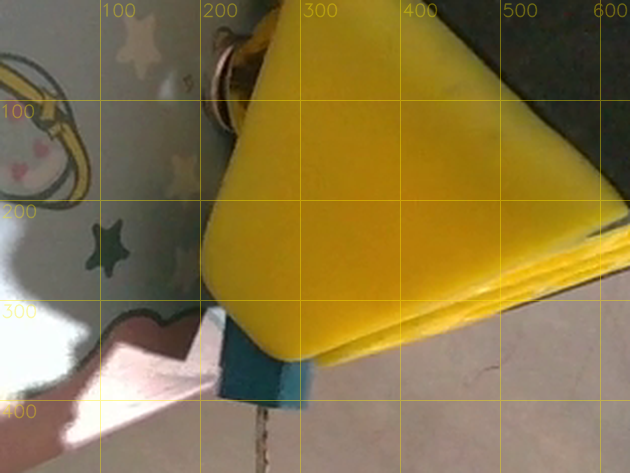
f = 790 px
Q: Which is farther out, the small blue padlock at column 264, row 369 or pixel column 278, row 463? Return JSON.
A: {"value": "pixel column 278, row 463"}
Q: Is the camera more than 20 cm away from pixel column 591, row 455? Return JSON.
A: {"value": true}
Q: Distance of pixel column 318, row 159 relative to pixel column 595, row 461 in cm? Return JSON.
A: {"value_cm": 31.5}
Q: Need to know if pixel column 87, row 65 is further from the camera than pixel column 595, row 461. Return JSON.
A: {"value": false}
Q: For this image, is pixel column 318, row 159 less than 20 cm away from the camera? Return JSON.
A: {"value": true}
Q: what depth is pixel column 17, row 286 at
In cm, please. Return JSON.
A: {"value_cm": 7.8}
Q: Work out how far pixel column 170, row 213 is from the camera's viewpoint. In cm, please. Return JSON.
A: {"value_cm": 9.4}
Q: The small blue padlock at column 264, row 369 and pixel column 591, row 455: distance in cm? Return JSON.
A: {"value_cm": 29.7}
